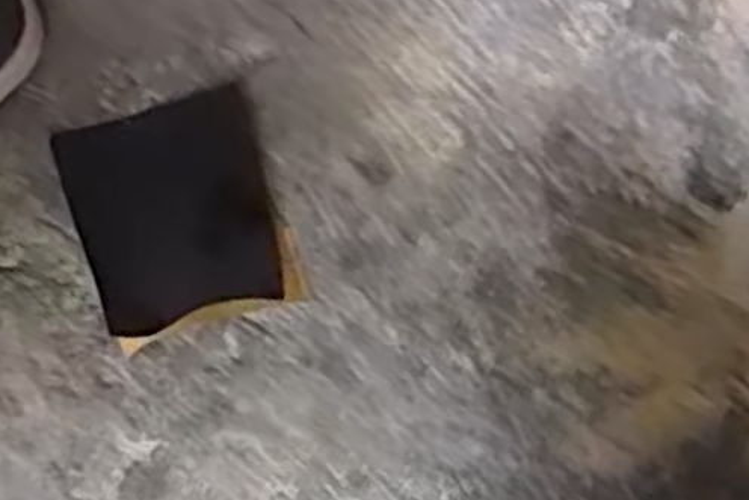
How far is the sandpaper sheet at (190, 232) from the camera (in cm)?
65.8
